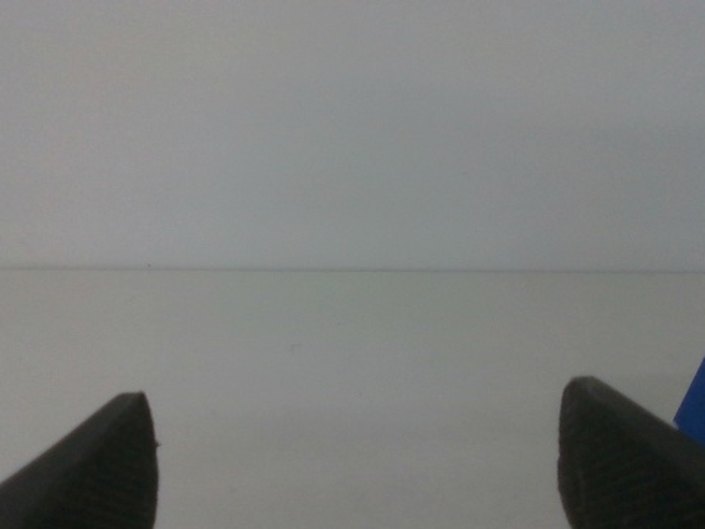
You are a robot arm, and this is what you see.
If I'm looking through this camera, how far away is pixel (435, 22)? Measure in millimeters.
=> About 573 mm.
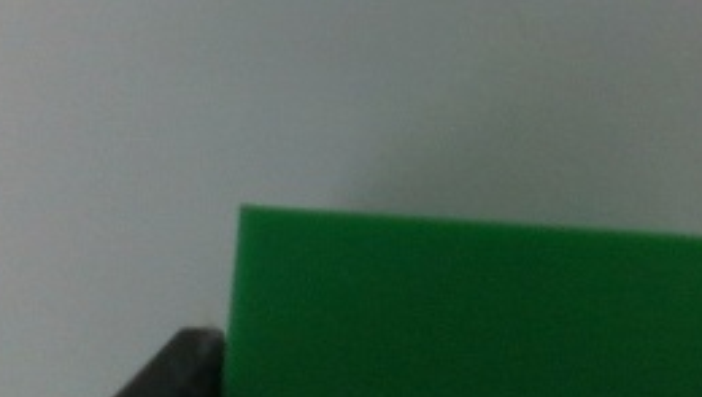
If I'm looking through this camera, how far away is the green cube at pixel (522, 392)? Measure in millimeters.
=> About 103 mm.
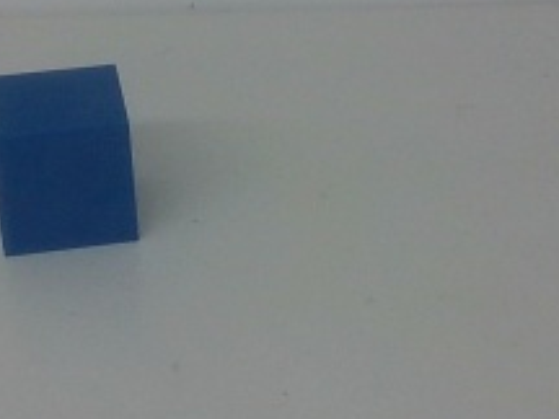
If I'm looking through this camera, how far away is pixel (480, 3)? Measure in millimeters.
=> About 653 mm.
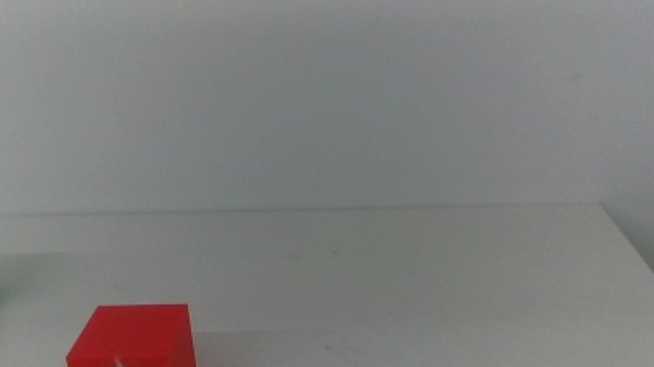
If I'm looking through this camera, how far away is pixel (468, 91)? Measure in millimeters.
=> About 632 mm.
